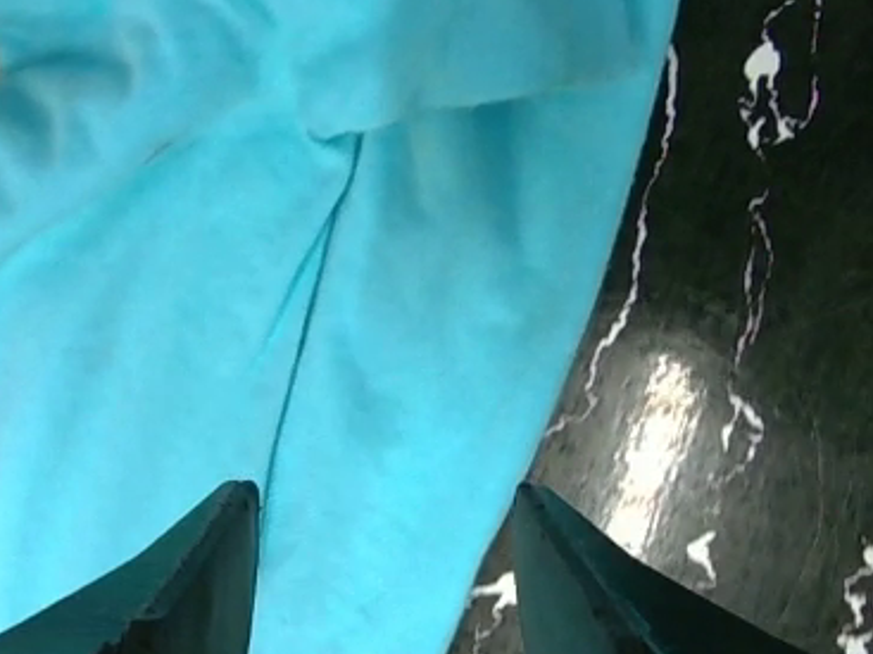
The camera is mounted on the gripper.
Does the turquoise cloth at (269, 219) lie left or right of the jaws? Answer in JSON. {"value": "left"}
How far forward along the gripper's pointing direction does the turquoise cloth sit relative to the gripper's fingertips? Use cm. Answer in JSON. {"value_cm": 8.2}
